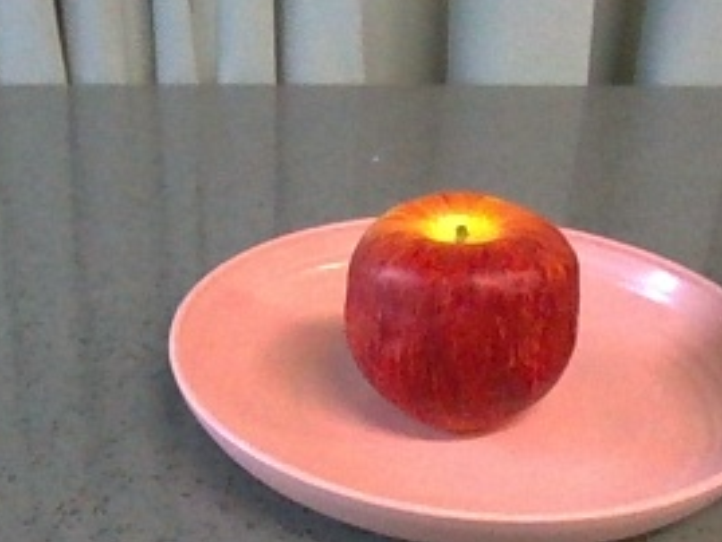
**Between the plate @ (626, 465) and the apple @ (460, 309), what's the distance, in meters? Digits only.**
0.074

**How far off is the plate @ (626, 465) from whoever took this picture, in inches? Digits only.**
12.7

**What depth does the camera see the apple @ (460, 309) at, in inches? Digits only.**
11.8

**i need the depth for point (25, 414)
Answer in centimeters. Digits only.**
34.5

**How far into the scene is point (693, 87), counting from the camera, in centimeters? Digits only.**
74.1

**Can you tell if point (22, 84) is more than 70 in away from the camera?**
No.

